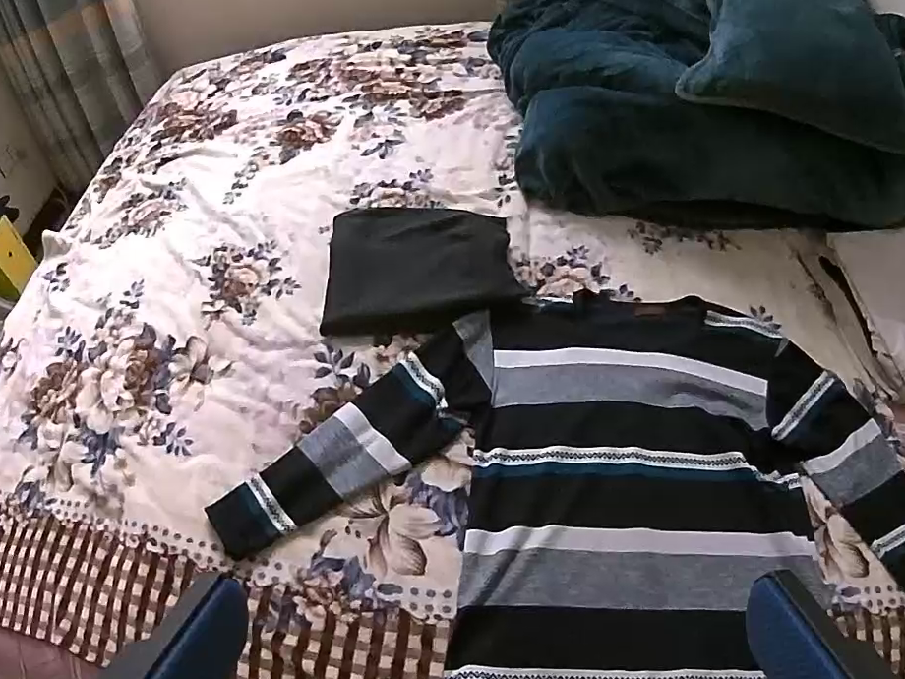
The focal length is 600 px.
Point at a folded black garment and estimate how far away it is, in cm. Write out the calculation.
Pixel: (417, 270)
Opposite edges: (329, 272), (514, 272)
Size in pixels = 514 - 329 = 185 px
True size ≈ 27.2 cm
Depth = focal length × true size / size in pixels = 600 × 27.2 / 185 = 88.2 cm
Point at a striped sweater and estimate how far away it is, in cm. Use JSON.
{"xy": [619, 496], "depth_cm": 66.4}
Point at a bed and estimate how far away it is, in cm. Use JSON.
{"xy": [117, 279], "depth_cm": 94.5}
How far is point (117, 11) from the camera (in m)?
1.39
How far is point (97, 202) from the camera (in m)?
1.14
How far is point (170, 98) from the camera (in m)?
1.42
